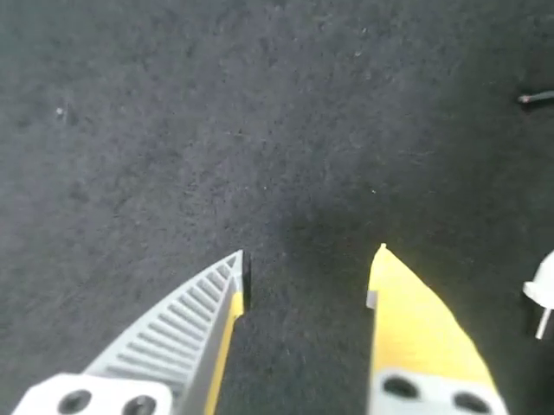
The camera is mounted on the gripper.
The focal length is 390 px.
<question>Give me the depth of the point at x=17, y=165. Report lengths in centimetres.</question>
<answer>14.2 centimetres</answer>
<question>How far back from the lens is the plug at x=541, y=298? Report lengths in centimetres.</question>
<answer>14.8 centimetres</answer>
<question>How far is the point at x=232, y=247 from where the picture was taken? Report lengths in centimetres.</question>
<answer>14.9 centimetres</answer>
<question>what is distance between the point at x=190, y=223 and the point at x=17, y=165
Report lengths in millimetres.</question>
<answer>65 millimetres</answer>
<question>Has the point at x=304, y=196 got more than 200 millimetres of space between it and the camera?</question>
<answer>No</answer>
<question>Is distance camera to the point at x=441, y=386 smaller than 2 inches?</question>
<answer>No</answer>
